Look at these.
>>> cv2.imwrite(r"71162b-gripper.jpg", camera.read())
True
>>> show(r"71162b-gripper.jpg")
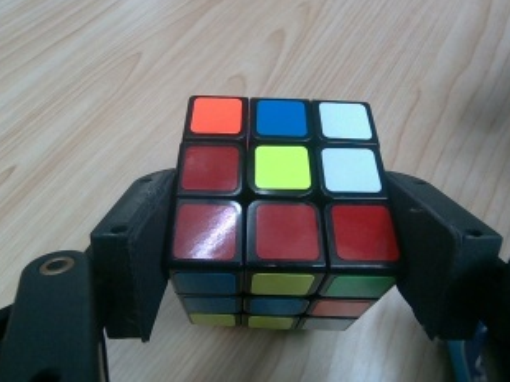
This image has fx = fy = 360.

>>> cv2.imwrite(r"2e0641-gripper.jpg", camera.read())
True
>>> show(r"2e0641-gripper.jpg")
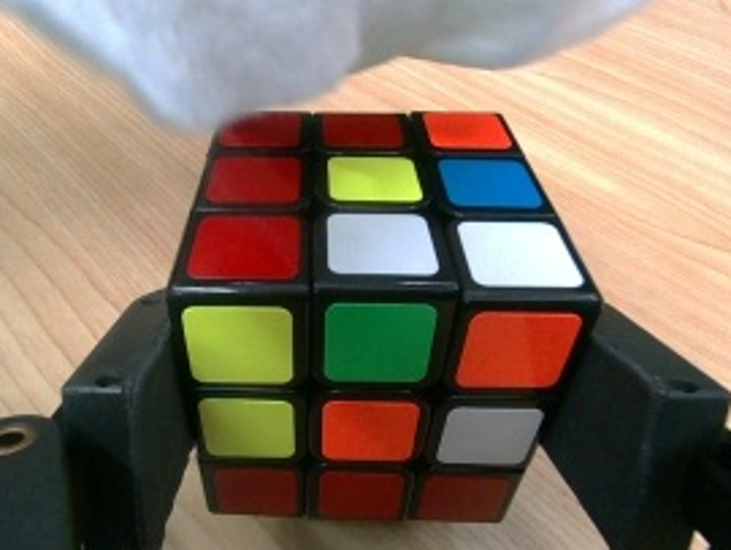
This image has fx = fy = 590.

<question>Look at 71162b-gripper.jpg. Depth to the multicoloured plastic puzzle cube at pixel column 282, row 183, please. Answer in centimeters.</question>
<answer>Approximately 9.3 cm</answer>
